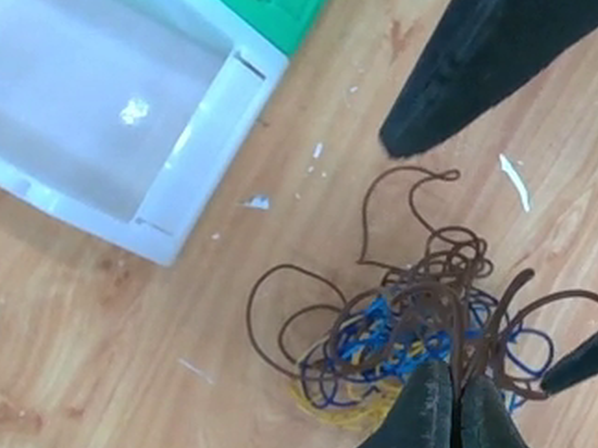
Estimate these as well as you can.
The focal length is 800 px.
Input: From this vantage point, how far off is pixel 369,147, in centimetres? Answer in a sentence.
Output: Relative to the camera, pixel 369,147 sits at a depth of 43.4 cm.
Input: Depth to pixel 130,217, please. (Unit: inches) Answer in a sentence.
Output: Pixel 130,217 is at a depth of 15.8 in.
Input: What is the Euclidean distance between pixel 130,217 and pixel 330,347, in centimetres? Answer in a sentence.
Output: Measured in 3D, the distance from pixel 130,217 to pixel 330,347 is 11.5 cm.
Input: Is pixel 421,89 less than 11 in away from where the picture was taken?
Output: Yes.
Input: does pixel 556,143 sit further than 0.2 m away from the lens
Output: Yes.
